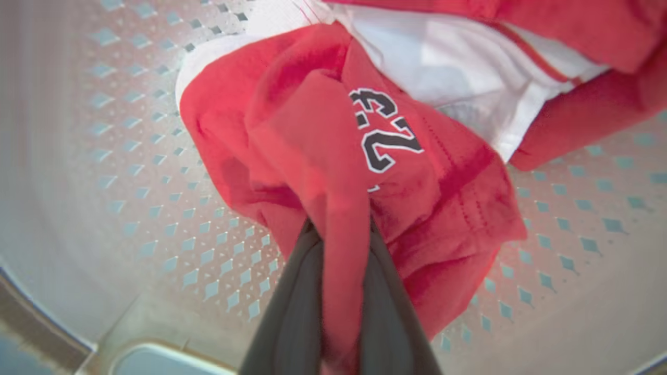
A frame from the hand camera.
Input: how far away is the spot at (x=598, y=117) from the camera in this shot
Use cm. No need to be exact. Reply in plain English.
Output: I'd estimate 11 cm.
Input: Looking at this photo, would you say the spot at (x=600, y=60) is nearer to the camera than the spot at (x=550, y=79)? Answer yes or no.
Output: yes
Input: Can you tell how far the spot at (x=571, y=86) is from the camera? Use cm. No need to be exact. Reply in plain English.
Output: 12 cm or so.
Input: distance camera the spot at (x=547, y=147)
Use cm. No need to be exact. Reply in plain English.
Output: 14 cm.
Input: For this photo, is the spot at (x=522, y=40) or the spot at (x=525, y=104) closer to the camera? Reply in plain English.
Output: The spot at (x=522, y=40) is nearer.
